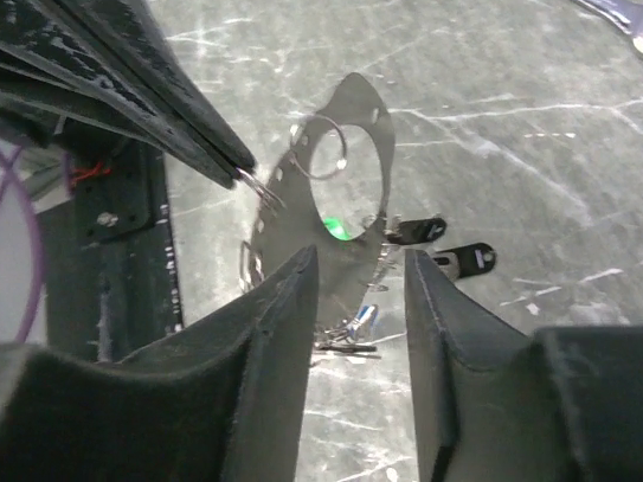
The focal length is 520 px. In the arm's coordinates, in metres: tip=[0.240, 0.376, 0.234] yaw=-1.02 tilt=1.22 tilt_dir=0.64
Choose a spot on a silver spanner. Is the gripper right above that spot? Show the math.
Silver spanner: at (640, 20)
Going straight down, the gripper lands at: (451, 327)
Gap right in the picture ≈ 0.151 m
Gap up in the picture ≈ 0.217 m
Picture right, in the arm's axes = (cos(yaw), sin(yaw)) = (cos(-1.02), sin(-1.02)) = (0.523, -0.852)
Picture up, in the arm's axes = (-sin(yaw), cos(yaw)) = (0.852, 0.523)
Move = gap right × picture right + gap up × picture up = 0.151 × (0.523, -0.852) + 0.217 × (0.852, 0.523) = (0.264, -0.015) m
New position = tip + move = (0.240, 0.376) + (0.264, -0.015) = (0.504, 0.361) m
Distance to move = √(0.264² + (-0.015)²) = 0.264 m
Lined up (within 0.02 m)? 0.264 ≥ 0.02, so no
